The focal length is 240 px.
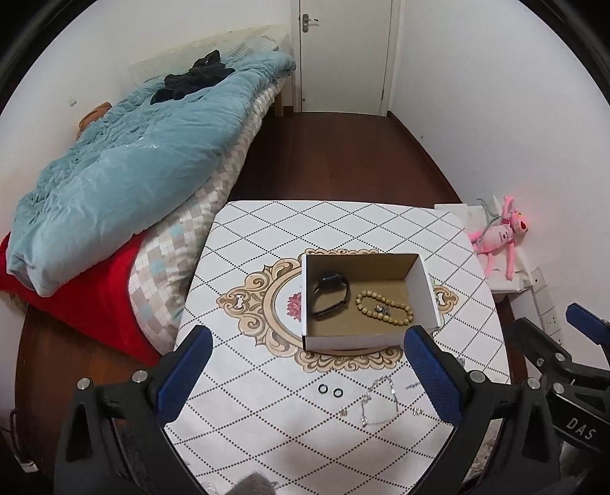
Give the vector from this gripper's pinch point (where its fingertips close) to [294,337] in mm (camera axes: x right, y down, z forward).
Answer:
(-17, 81, 200)

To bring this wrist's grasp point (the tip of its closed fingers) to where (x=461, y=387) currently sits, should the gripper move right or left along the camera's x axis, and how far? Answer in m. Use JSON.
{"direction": "right", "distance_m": 0.054}

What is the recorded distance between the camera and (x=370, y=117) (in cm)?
195.1

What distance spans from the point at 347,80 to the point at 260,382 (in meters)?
2.35

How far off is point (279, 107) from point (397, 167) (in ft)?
4.15

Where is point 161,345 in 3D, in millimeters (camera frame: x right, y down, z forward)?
(-283, 169, 368)

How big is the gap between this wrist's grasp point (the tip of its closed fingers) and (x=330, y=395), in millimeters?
215

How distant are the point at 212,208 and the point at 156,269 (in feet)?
0.69

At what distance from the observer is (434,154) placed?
1.30m

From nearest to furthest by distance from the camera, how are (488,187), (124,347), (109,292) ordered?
(109,292), (124,347), (488,187)

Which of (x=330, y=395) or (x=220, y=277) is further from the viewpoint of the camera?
(x=220, y=277)

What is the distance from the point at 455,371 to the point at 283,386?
27.2 centimetres

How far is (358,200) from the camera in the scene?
1188mm

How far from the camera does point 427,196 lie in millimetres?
1238

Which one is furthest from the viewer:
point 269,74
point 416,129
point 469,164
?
point 416,129

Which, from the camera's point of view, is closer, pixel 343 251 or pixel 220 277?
pixel 220 277

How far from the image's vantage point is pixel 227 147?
1.850 feet

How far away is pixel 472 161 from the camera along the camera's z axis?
0.92m

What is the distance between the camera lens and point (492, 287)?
0.63 m

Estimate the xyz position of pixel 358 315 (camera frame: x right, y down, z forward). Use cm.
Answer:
(7.9, 8.7, 34.8)

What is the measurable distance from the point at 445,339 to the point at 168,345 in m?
0.49

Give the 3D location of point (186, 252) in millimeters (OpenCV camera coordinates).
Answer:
(-246, -13, 436)

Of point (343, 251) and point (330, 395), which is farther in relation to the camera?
point (343, 251)

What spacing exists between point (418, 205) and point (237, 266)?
1.13m

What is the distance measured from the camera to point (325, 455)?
226 mm

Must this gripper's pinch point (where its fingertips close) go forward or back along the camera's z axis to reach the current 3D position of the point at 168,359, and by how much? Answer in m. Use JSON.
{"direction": "back", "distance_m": 0.055}

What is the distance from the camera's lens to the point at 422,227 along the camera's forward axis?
1.514 ft
